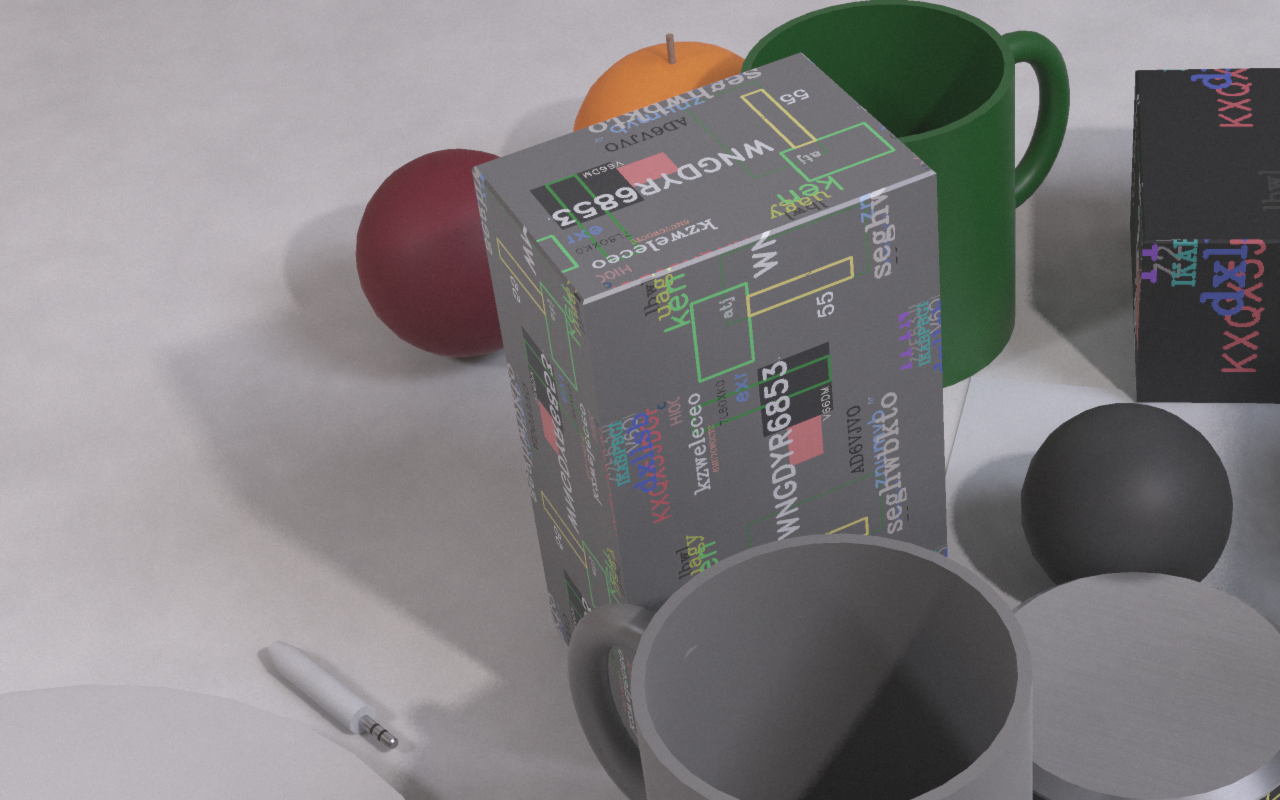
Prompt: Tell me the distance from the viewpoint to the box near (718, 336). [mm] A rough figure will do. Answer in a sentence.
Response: The camera depth at the box near (718, 336) is 543 mm.

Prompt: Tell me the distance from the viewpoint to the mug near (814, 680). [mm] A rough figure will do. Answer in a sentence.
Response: The camera depth at the mug near (814, 680) is 559 mm.

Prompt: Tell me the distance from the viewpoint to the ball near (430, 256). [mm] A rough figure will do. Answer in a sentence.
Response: The camera depth at the ball near (430, 256) is 723 mm.

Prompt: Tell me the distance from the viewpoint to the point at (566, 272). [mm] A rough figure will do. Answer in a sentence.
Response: The camera depth at the point at (566, 272) is 528 mm.

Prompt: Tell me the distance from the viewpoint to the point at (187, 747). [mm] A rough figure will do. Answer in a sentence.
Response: The camera depth at the point at (187, 747) is 627 mm.

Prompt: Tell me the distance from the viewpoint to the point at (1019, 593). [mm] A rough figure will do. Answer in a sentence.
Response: The camera depth at the point at (1019, 593) is 657 mm.

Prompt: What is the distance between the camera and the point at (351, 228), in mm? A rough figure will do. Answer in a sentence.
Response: Relative to the camera, the point at (351, 228) sits at a depth of 833 mm.

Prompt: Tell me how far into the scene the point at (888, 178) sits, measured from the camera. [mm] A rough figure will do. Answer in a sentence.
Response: The point at (888, 178) is at a depth of 544 mm.

